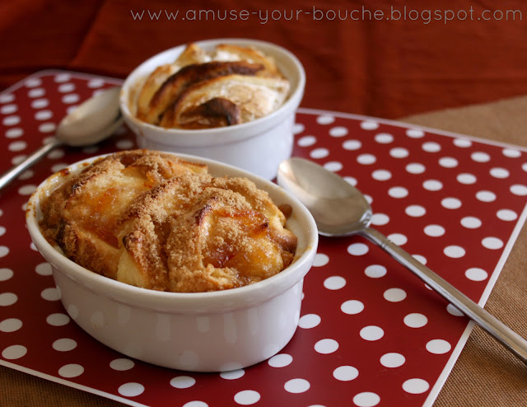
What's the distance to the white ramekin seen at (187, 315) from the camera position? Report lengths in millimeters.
389 mm
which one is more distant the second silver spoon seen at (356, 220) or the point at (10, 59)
the point at (10, 59)
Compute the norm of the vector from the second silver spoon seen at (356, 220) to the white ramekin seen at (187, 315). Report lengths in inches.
4.6 in
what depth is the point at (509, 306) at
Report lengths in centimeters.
43.9 cm
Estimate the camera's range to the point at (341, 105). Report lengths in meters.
0.616 m
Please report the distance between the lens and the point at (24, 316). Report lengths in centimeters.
44.1 cm
